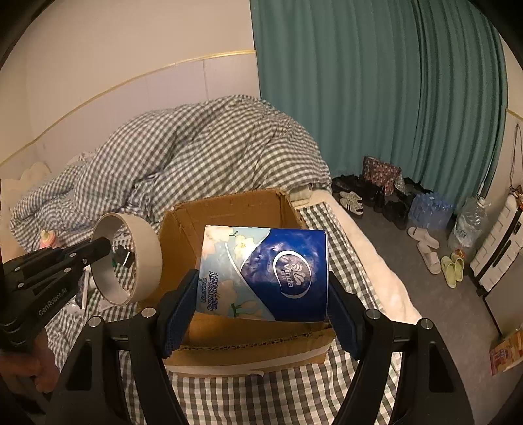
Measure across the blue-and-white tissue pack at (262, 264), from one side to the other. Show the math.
Real size ≈ 4.9 cm
Opposite edges: (260, 319), (264, 227)
Size in pixels = sqrt((264 - 260)^2 + (319 - 227)^2) = 92 px
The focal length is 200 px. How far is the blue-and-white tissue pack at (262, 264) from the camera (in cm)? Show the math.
Depth = focal length * real size / size in pixels = 200 * 4.9 / 92 = 10.7 cm
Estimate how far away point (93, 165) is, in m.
0.416
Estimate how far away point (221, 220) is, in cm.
39.1
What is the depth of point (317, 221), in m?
0.481
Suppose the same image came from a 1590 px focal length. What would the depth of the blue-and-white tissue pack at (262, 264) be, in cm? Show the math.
Depth = focal length * real size / size in pixels = 1590 * 4.9 / 92 = 84.7 cm
